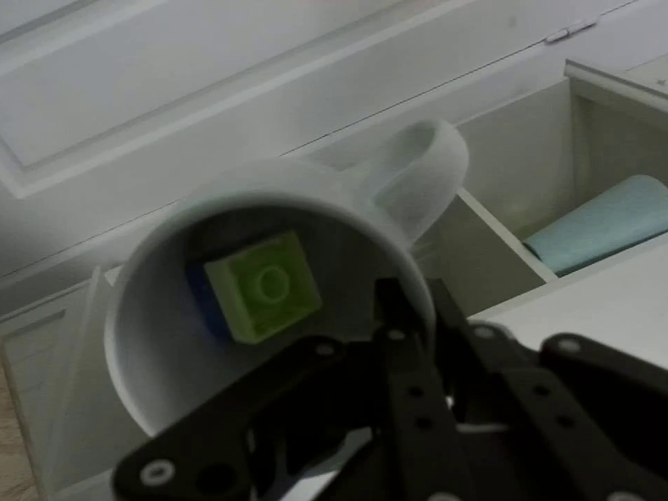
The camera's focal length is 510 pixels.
Query: Let me know the depth of the surface at (234,453). Answer in a sentence.
Result: Measured from the camera, the surface at (234,453) is 8.8 cm away.
Query: I need to know which of the green block and the surface at (323,342) is farther from the camera. Answer in a sentence.
Result: Of the green block and the surface at (323,342), the more distant from the viewpoint is the green block.
